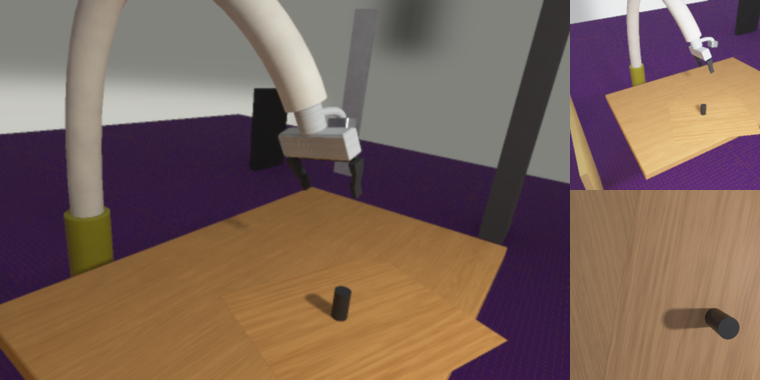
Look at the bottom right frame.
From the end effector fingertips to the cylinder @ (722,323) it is 15 centimeters.
